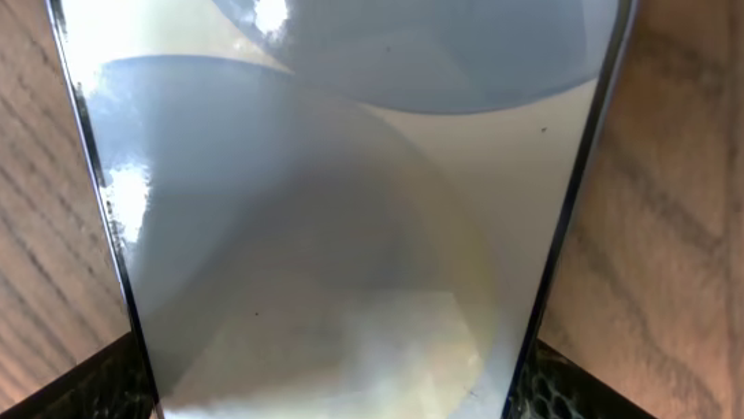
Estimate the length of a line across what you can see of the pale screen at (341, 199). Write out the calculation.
Actual span ≈ 7.5 cm
Opposite edges: (101, 199), (575, 199)
Span in pixels = 575 - 101 = 474 px
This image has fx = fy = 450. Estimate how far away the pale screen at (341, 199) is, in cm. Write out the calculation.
Distance from the camera = focal length × actual span / span in pixels = 450 × 7.5 / 474 = 7.1 cm
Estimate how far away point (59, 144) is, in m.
0.08
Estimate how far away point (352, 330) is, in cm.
8.1
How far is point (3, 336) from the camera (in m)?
0.10
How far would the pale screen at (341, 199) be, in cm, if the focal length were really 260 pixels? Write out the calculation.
Distance from the camera = focal length × actual span / span in pixels = 260 × 7.5 / 474 = 4.1 cm
